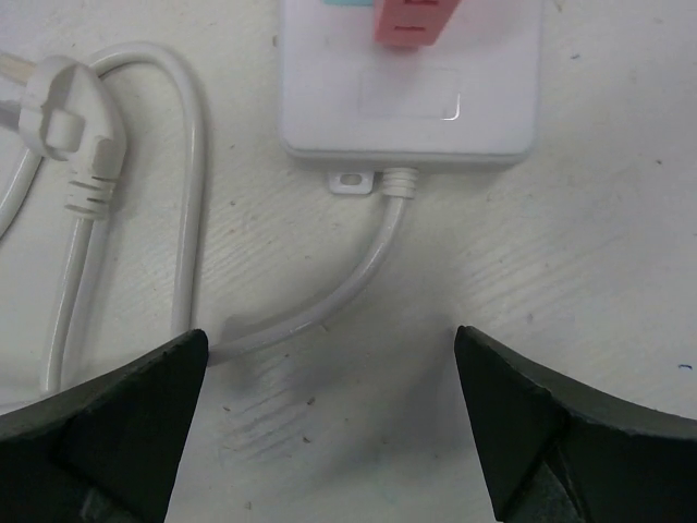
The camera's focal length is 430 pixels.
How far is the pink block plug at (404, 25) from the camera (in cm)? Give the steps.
Real span ≈ 1.7 cm
Edges: (375, 25), (445, 25)
Span in pixels = 445 - 375 = 70 px
Distance = focal length * real span / span in pixels = 430 * 1.7 / 70 = 10.4 cm
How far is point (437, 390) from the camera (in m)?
0.160
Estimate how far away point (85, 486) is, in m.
0.080
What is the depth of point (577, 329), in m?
0.157
